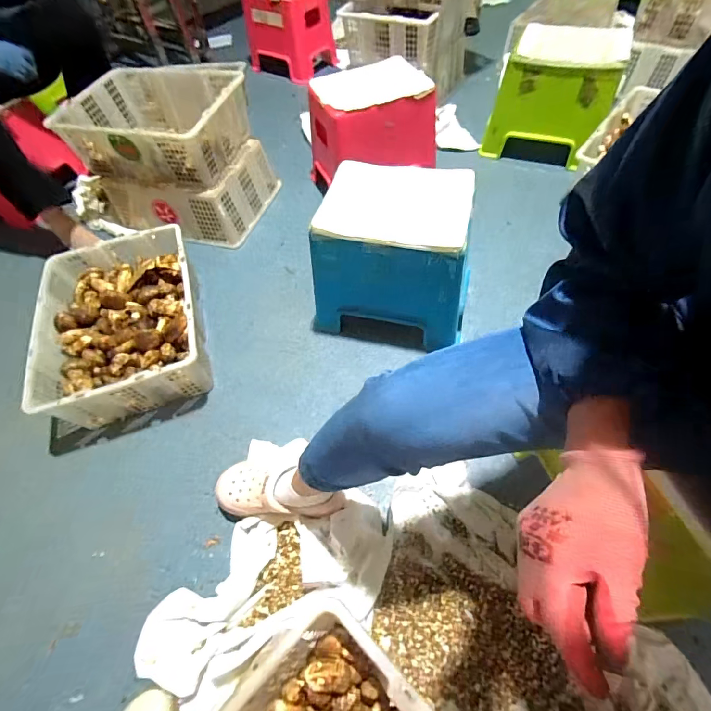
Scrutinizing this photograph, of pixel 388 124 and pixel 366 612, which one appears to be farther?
pixel 388 124

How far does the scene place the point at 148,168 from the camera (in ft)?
3.407

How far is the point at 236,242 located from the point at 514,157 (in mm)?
961

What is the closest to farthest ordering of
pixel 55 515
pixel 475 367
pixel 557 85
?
pixel 475 367
pixel 55 515
pixel 557 85

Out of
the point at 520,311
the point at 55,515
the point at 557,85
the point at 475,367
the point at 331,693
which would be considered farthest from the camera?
the point at 557,85

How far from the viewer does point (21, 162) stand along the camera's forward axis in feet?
3.292

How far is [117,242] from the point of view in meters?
0.967

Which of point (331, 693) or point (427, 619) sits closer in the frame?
point (331, 693)

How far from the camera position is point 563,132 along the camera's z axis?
1.176 metres

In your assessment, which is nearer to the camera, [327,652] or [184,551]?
[327,652]

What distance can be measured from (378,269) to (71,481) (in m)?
0.800

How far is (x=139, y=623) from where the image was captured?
2.203ft

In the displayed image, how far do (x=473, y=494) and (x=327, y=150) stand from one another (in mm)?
981

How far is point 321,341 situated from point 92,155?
0.840m

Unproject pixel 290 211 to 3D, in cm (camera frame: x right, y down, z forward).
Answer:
(-21.7, -48.4, 126.5)

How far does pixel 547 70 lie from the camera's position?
1096 mm

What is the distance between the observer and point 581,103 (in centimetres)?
110.2

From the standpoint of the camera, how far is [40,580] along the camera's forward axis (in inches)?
27.93

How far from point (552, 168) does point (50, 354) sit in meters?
1.516

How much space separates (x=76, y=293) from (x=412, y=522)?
97.2cm

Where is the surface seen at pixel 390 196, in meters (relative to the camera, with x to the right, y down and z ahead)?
(0.072, -0.326, 0.774)

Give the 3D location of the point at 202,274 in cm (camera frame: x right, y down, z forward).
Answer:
(-44.6, -23.6, 109.8)

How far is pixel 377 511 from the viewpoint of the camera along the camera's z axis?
0.718 metres
